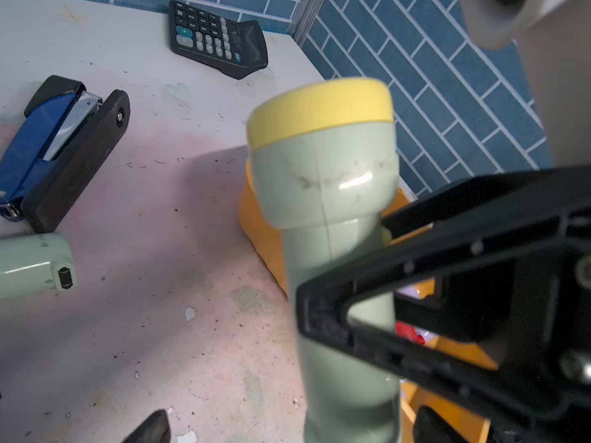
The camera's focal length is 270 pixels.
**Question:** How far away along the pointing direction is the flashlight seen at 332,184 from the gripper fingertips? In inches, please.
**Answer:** 0.8in

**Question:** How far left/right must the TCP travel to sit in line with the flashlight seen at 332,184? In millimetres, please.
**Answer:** right by 12mm

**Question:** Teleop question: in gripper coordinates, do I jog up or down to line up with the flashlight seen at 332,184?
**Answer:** up

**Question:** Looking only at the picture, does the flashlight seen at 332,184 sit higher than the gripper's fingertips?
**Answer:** yes

